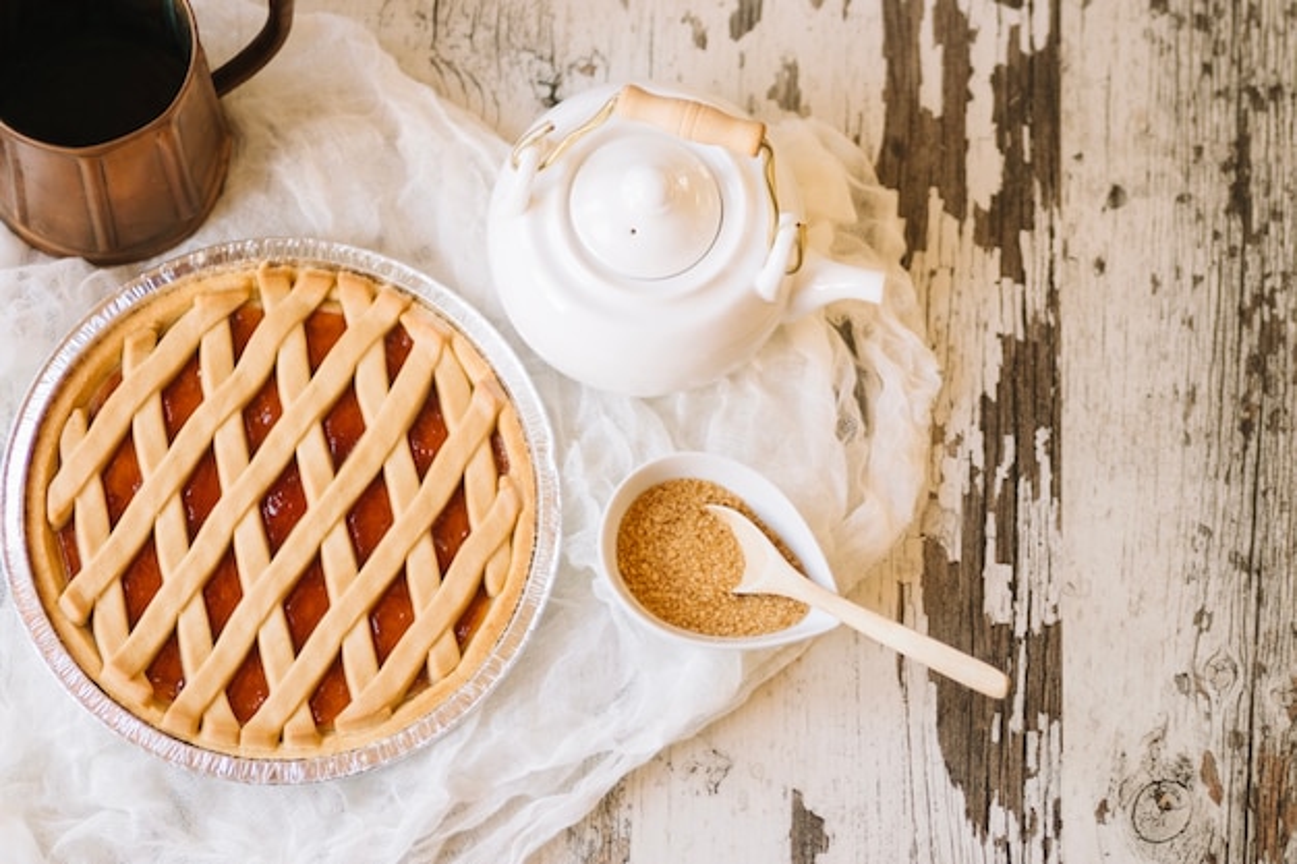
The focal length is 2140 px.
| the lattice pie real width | 8.5 inches |
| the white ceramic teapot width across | 6.3 inches |
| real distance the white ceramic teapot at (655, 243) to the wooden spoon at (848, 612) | 7.1 inches |
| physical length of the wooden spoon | 5.8 inches |
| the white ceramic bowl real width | 3.2 inches |
